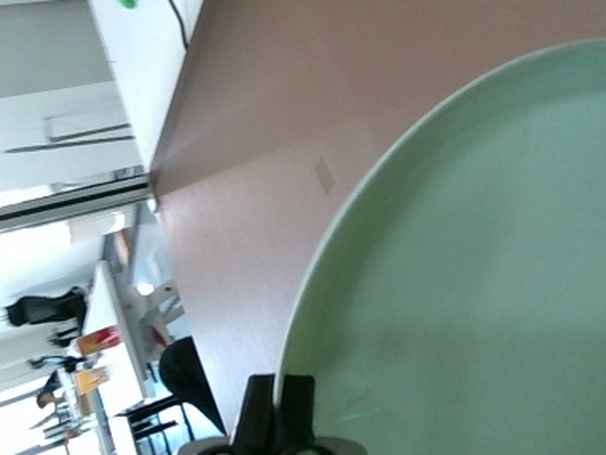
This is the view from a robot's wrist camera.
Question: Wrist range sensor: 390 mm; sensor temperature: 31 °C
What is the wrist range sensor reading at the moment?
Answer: It reads 390 mm.

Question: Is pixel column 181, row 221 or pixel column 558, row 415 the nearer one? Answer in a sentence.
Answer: Pretty sure it's pixel column 558, row 415.

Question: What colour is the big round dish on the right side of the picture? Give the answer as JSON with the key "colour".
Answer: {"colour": "light green"}

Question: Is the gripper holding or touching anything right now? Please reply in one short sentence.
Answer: The gripper's dark fingers are at the rim of a round plate.

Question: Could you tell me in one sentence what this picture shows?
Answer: It is a sideways close-up of a pale green plate by a gripper's dark fingers, with a plain brownish-pink surface behind it and a bright room with tables, chairs and people in the background.

